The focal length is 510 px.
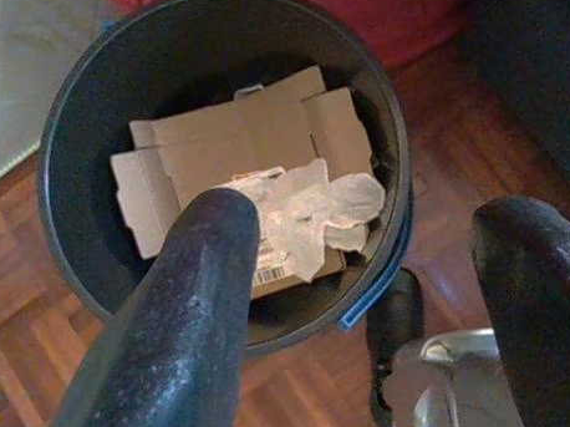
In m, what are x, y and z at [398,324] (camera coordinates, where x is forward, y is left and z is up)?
(0.633, -0.144, -0.140)

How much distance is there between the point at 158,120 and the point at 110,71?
9.2 cm

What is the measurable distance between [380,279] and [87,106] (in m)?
0.280

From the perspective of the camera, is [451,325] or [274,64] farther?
[451,325]

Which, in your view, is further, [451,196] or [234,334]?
[451,196]

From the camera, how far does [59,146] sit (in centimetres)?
41.3

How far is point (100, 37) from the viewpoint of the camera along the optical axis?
16.01 inches

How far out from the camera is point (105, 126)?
1.499 ft

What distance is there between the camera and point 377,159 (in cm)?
44.2

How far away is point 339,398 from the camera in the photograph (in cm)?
65.0

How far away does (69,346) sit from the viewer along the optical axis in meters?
0.713

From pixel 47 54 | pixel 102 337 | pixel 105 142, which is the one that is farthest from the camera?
pixel 47 54

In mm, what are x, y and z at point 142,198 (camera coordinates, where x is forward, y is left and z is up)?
(494, 136, 15)

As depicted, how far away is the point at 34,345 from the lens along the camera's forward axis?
72.3 cm

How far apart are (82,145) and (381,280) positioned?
0.902ft

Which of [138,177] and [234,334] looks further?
[138,177]

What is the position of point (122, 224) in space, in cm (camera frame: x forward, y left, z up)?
(48.2, 15.0, -1.0)

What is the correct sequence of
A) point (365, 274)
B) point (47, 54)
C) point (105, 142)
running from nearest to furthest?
1. point (365, 274)
2. point (105, 142)
3. point (47, 54)

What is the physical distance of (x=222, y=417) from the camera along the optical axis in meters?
0.071

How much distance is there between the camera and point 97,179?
46.3 centimetres

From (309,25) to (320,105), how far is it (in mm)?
82

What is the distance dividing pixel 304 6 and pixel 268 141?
15.5cm

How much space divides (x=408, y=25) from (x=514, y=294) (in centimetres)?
55.6
